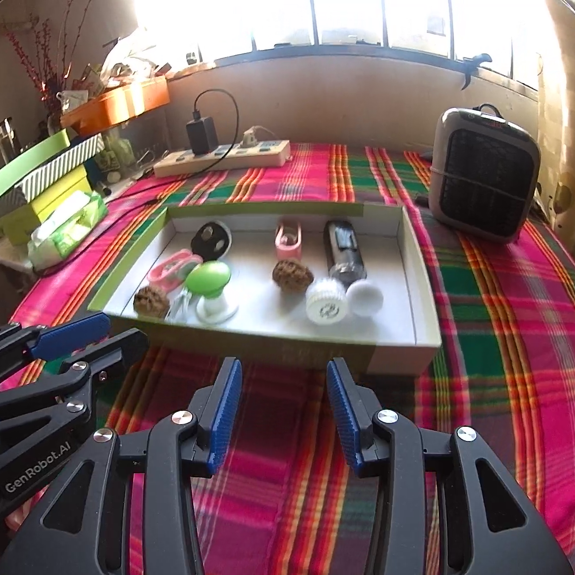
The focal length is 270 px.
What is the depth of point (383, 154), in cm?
42.7
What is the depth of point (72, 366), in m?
0.090
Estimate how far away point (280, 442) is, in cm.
13.5
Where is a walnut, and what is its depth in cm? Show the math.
Location: (292, 276)
Opposite edges: (282, 290), (300, 263)
Span in the image = sqrt((300 - 282)**2 + (290 - 263)**2) = 32 px
Actual span ~ 2.3 cm
Depth = focal length * actual span / span in the image = 270 * 2.3 / 32 = 19.4 cm
